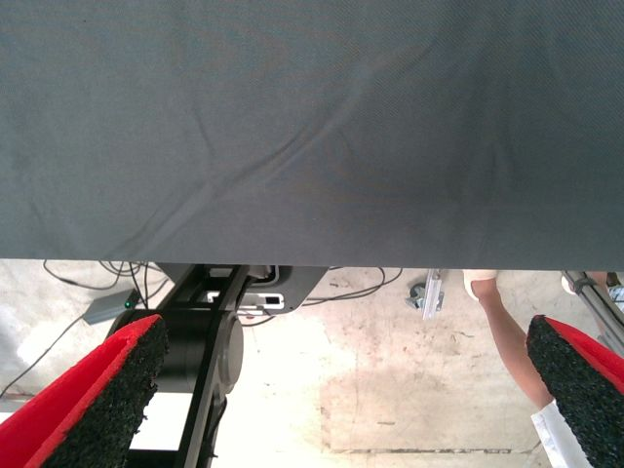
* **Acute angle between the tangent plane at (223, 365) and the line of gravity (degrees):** 9 degrees
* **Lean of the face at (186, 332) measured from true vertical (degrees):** 7 degrees
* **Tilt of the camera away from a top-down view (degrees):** 34 degrees
